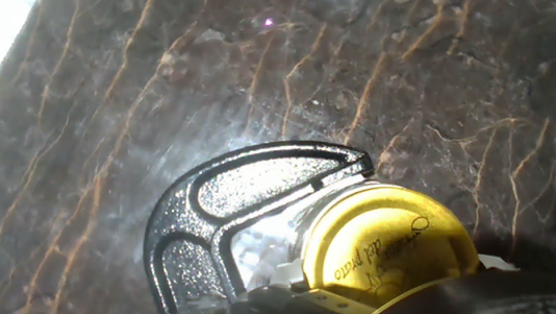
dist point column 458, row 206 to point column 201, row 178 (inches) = 6
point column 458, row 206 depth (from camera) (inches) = 11
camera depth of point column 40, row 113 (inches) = 12
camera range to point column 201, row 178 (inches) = 11
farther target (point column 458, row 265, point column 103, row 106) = point column 103, row 106
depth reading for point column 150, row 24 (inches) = 12
